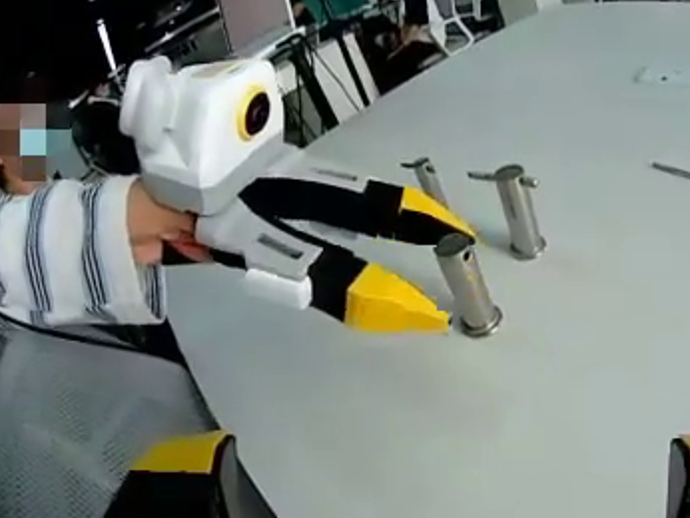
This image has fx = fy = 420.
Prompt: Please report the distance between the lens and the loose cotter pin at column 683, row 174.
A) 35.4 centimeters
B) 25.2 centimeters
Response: B

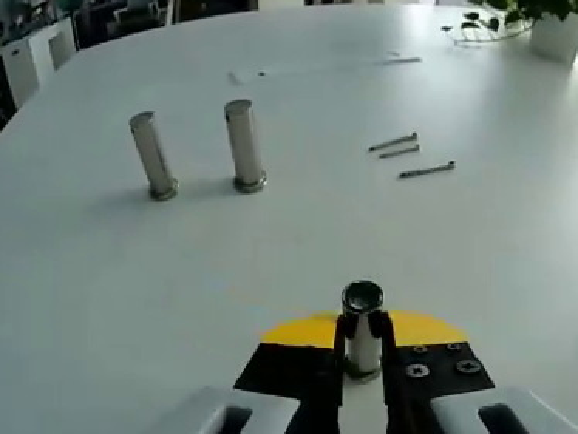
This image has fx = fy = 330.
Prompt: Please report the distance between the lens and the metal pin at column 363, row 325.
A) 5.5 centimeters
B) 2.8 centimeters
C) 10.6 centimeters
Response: C

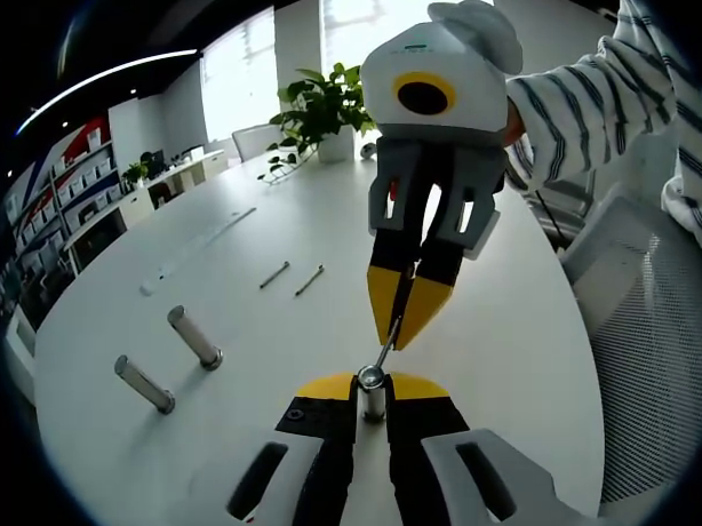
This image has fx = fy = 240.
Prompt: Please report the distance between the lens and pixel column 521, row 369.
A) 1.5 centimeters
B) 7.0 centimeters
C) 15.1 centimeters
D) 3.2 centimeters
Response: C

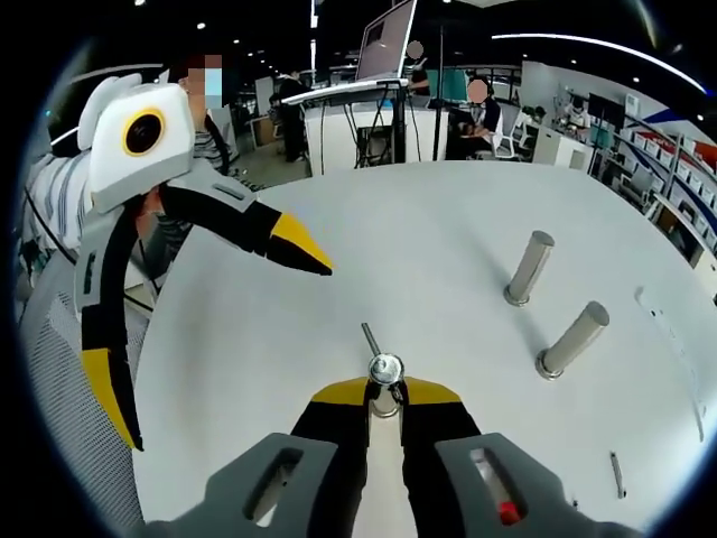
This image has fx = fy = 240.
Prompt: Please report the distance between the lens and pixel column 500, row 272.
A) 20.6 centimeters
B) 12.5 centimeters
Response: A

